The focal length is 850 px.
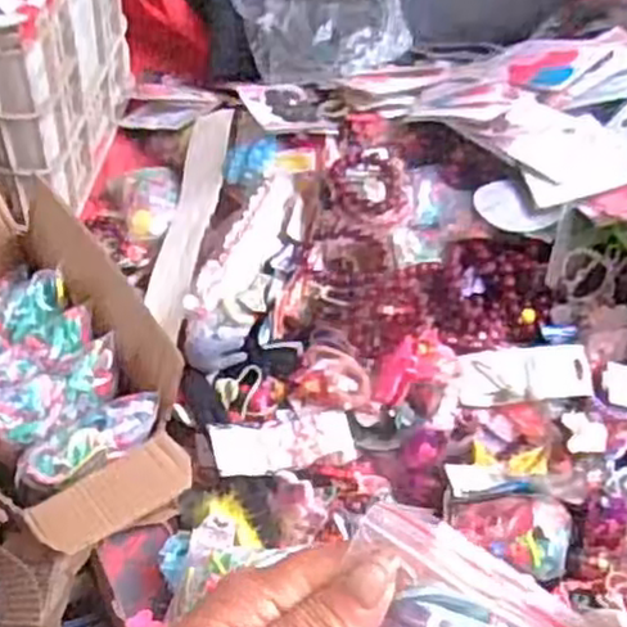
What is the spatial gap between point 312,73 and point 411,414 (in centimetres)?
52.1

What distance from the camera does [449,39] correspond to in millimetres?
1377

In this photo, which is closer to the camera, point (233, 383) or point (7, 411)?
point (7, 411)

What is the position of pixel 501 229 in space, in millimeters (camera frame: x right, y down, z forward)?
(201, -85, 1029)

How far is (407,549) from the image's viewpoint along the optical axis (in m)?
0.271

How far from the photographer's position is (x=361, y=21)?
48.87 inches

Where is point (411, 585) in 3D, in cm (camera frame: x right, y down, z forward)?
(3.1, 8.6, 26.7)

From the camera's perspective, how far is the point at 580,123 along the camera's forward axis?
108.6 centimetres

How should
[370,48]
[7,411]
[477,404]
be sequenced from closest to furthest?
[7,411]
[477,404]
[370,48]

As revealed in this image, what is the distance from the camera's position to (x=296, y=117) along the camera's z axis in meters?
1.111

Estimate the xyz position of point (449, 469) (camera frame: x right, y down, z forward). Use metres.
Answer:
(0.131, 0.156, 0.858)

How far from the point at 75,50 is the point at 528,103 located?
1.780 feet

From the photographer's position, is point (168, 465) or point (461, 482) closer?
point (168, 465)

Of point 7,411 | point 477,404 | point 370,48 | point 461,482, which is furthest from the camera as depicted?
point 370,48

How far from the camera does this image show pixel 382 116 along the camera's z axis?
3.697 feet

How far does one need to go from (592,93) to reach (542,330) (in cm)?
31.8

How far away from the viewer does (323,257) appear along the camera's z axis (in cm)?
101.4

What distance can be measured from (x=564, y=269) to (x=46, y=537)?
65.3cm

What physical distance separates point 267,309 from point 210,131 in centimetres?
30.5

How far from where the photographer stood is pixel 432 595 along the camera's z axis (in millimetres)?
268

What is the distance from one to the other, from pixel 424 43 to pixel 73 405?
34.11 inches

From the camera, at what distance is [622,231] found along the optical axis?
1.010 metres

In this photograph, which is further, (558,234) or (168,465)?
(558,234)
